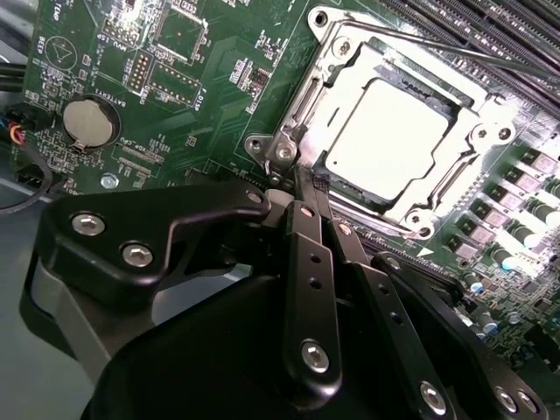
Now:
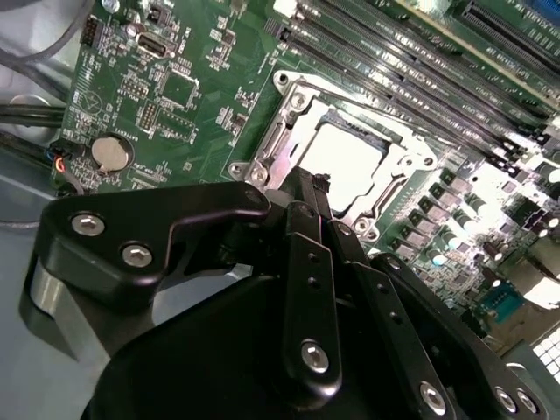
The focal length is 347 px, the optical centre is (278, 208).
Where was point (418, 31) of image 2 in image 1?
out of view
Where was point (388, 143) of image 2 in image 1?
[458, 107]
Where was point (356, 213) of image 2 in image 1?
[409, 202]
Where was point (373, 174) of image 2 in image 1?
[434, 150]
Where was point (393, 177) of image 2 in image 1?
[460, 154]
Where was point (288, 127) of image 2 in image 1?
[326, 85]
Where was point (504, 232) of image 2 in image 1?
out of view
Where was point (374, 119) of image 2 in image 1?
[440, 75]
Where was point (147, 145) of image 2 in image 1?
[138, 113]
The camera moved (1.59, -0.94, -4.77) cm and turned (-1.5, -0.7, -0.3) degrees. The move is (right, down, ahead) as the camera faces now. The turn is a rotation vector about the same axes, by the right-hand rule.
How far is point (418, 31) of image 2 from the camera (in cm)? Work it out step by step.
Same point in image 1: out of view, so can't triangulate
Depth ≈ 16.2 cm
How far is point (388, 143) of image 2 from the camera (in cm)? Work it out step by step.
Same point in image 1: (458, 107)
Lens distortion: small
With the camera's turn undone = (458, 107) rotated by (1.5, 0.7, 0.3) degrees = (465, 97)
Parallax in x = 465 − 388 = 77 px
Pixels from centre = 465 − 278 = 187 px
Depth = (focal length × move right − pixels from centre × move ahead) / parallax = (347 × 1.59 − 187 × (-4.77)) / 77 = (551.73 − (-891.99)) / 77 = 1443.72 / 77 = 18.7 cm
